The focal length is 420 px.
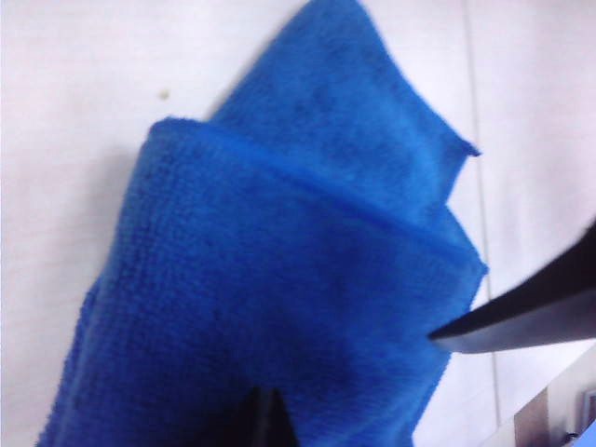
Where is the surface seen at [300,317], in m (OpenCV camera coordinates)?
(-0.002, 0.031, 0.144)

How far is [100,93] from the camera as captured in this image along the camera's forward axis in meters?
0.128

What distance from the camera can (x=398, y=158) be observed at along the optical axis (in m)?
0.197

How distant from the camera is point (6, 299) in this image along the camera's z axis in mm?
115

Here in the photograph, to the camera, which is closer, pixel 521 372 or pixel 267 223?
pixel 267 223

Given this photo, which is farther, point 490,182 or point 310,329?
point 490,182

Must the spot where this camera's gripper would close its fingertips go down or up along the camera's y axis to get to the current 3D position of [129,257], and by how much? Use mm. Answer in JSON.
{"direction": "up", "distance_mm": 29}

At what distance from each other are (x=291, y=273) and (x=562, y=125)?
0.871 feet

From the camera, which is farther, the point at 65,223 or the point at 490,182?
the point at 490,182

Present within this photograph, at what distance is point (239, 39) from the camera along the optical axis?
0.506ft

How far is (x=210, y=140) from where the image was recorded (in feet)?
0.423

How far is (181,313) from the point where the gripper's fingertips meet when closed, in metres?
0.038

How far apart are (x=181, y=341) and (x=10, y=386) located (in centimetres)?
4.8

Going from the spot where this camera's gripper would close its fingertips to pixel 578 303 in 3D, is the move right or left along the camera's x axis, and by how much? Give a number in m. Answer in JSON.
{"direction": "right", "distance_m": 0.090}

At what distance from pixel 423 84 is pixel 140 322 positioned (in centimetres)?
17.5

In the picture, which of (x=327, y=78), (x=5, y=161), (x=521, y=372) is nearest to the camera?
(x=5, y=161)

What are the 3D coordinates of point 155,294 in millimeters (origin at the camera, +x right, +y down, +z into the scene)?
(-41, 19, 115)

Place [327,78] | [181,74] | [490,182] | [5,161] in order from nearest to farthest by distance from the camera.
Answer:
[5,161]
[181,74]
[327,78]
[490,182]

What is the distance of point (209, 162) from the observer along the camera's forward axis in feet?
0.419

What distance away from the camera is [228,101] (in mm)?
149

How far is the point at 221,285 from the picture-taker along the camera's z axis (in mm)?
127

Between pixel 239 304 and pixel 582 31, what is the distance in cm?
34.8

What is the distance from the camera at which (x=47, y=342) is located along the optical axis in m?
0.121

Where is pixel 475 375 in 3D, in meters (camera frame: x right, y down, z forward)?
(0.100, 0.089, 0.250)

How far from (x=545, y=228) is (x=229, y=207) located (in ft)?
0.826

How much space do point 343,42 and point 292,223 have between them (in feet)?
0.254

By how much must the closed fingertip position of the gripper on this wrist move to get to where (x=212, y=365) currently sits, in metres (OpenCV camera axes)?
(-0.018, 0.003, 0.029)
